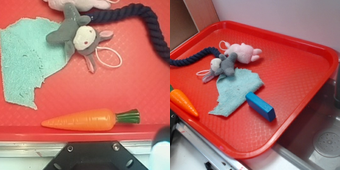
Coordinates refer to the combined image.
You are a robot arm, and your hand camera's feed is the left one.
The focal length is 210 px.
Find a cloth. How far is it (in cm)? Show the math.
Location: (24, 60)
Edges: (1, 66), (68, 60)
Apparent span = √((68 - 1)² + (66 - 60)²) = 67 px
Real span ≈ 9.1 cm
Depth = focal length × real span / apparent span = 210 × 9.1 / 67 = 28.5 cm
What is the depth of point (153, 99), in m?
0.286
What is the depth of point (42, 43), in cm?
28.9
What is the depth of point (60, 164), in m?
0.262
